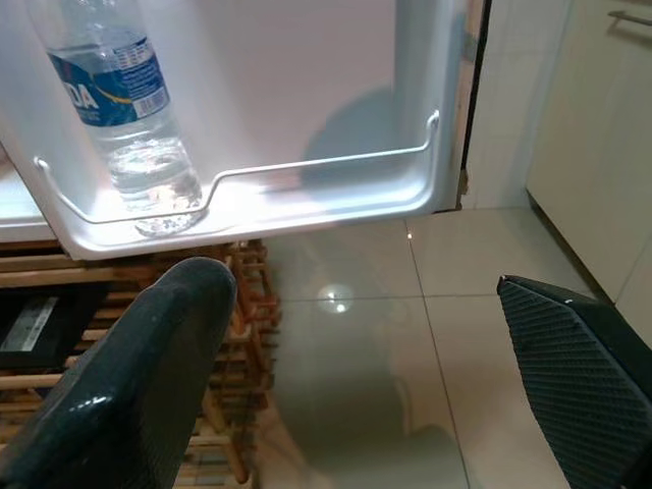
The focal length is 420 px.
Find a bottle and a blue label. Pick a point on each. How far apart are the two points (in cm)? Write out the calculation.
Bottle: pixel (100, 51), depth ≈ 23.5 cm
Blue label: pixel (116, 97), depth ≈ 25.2 cm
Offset across the image ≈ 2.0 cm
Depth offset = 25.2 − 23.5 = 1.7 cm
Total distance = √(offset across the image² + depth offset²) = √(2.0² + 1.7²) = 2.6 cm
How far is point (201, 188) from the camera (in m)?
0.346
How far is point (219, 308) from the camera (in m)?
0.089
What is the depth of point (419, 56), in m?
0.296
